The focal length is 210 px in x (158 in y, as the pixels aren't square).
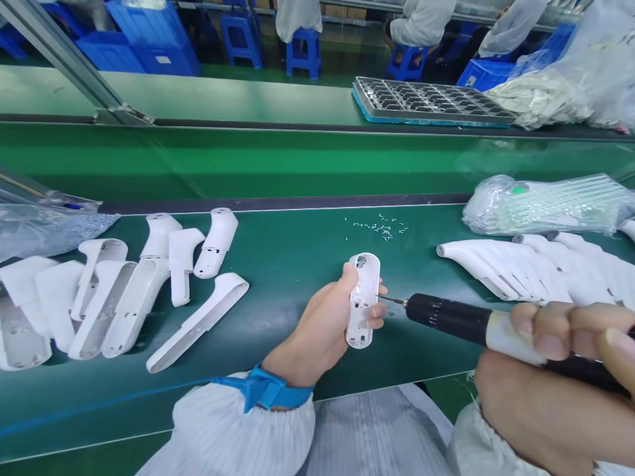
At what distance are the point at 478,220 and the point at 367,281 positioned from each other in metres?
0.280

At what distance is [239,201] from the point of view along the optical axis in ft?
1.282

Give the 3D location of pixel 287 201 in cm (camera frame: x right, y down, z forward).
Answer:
(-5.4, -9.0, 39.6)

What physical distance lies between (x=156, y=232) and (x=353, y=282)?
11.97 inches

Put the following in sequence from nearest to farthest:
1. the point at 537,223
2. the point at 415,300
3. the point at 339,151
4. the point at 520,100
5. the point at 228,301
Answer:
the point at 415,300 → the point at 228,301 → the point at 537,223 → the point at 520,100 → the point at 339,151

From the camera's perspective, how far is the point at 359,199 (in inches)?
15.80

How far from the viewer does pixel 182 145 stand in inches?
25.26

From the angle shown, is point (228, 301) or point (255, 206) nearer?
point (228, 301)

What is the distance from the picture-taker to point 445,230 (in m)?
0.369

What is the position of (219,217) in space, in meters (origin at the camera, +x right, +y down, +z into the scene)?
(-0.149, -0.042, 0.343)

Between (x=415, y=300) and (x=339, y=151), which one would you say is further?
(x=339, y=151)

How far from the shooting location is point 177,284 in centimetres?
28.5

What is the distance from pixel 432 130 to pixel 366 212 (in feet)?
1.743

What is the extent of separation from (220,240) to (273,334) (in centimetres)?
19.4

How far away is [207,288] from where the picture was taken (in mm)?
314

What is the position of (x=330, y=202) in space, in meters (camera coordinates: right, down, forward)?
(0.027, -0.091, 0.398)

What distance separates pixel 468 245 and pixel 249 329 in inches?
14.47

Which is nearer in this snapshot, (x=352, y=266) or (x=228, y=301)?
(x=352, y=266)

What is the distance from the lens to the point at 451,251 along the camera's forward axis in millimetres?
312

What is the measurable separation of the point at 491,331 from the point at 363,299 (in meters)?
0.137

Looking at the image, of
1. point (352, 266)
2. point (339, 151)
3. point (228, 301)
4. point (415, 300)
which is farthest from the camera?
point (339, 151)

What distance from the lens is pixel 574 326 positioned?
0.097 m

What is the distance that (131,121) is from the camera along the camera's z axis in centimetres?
51.4
